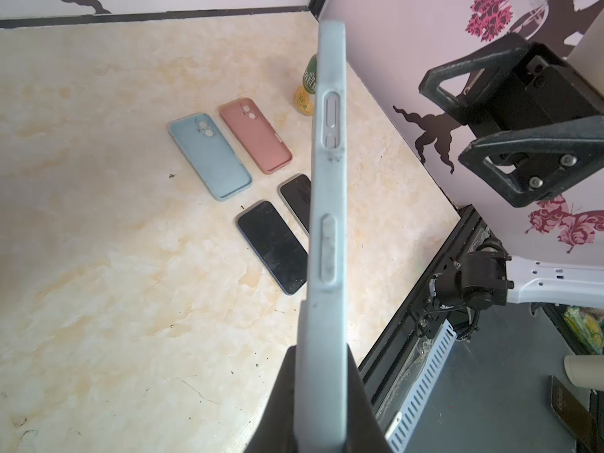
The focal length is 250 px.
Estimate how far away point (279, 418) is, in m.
0.061
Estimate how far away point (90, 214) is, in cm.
33.3
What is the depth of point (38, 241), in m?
0.301
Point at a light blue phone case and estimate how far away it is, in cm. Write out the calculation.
Position in the image: (221, 170)
Edges: (184, 117), (236, 193)
Size in pixels = √((236 − 184)² + (193 − 117)²) = 92 px
Actual size ≈ 15.2 cm
Distance from the camera = focal length × actual size / size in pixels = 250 × 15.2 / 92 = 41.3 cm
